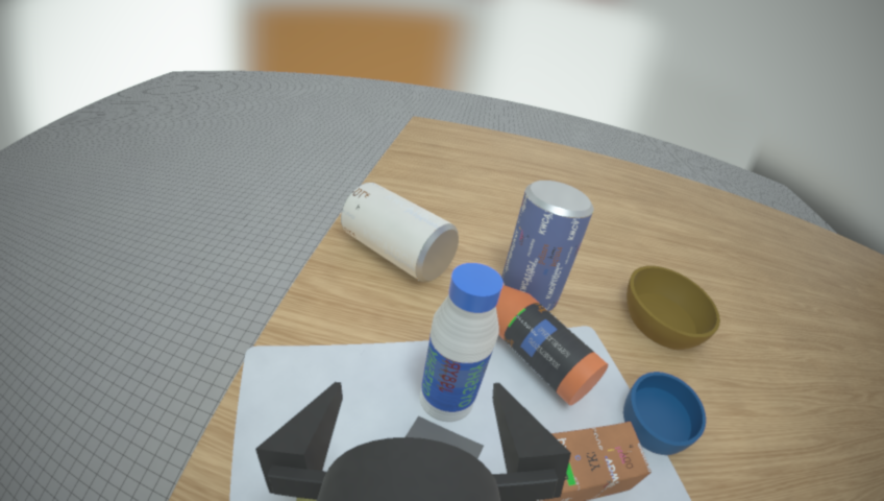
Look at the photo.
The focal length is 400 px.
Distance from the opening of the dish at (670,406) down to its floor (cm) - 1.7 centimetres
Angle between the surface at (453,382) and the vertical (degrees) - 0 deg
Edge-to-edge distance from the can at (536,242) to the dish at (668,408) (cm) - 11.7 centimetres
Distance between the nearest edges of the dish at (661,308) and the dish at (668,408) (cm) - 5.2 centimetres
